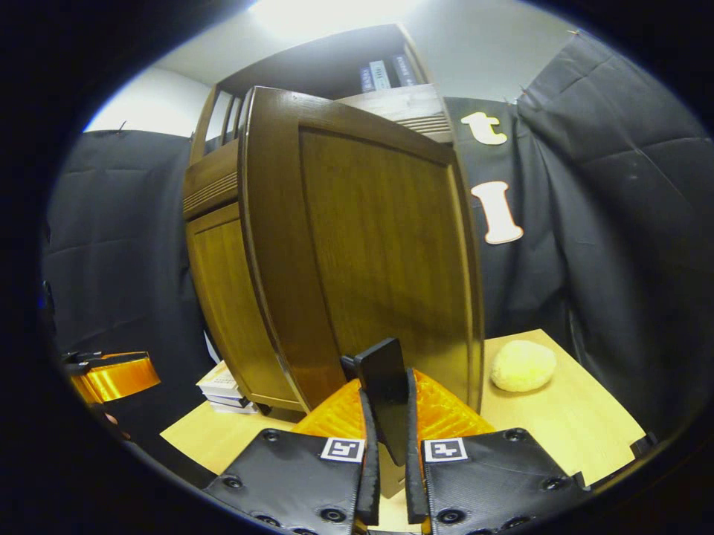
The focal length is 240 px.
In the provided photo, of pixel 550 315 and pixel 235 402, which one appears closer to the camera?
pixel 235 402

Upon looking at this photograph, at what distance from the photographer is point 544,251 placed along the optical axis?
90.0 centimetres

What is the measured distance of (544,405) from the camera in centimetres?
34.4

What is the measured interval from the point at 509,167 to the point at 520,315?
0.920 metres

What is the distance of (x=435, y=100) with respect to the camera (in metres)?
0.303

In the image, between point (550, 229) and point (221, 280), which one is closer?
point (221, 280)

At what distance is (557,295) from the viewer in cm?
83.3

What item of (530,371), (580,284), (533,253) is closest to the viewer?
(530,371)

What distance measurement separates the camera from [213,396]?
0.555 metres

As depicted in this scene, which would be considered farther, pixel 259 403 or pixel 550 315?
pixel 550 315

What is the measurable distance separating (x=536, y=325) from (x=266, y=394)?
117.5 cm

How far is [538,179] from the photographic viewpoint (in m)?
0.928

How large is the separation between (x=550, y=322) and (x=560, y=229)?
521mm

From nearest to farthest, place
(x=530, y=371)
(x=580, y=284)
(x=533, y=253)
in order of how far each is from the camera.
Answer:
(x=530, y=371) → (x=580, y=284) → (x=533, y=253)

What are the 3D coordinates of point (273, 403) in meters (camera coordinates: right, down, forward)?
(-0.229, 0.383, 0.494)

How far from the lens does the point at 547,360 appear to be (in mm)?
412

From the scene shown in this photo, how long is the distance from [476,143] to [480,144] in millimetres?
23

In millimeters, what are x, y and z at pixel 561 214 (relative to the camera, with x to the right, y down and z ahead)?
(923, -294, 782)

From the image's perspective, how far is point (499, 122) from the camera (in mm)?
1041

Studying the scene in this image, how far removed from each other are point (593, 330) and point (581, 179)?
737mm

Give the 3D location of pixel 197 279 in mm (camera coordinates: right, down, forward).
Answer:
(-387, 30, 485)

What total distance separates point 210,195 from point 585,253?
127.6 cm

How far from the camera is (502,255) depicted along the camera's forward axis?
102.1 centimetres
